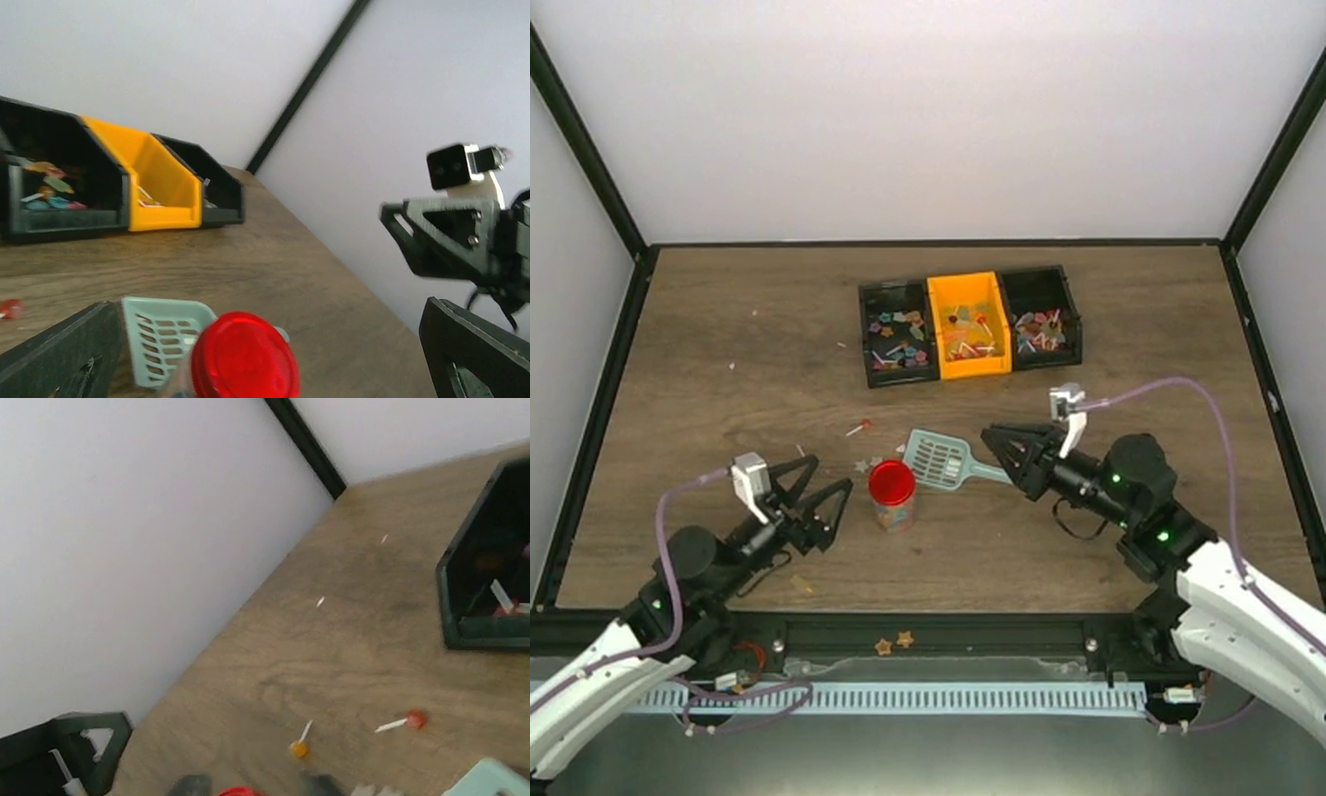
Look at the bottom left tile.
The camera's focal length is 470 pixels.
Of pixel (330, 738) and pixel (141, 679), the lower depth value goes to pixel (330, 738).
Of pixel (501, 541) and pixel (488, 464), the lower depth value goes to pixel (501, 541).
Of pixel (336, 765) and pixel (424, 548), the lower depth value goes to pixel (336, 765).
The photo places pixel (510, 475) at a depth of forty-three centimetres.
The distance from pixel (141, 679) to pixel (510, 475) is fifty-nine centimetres.
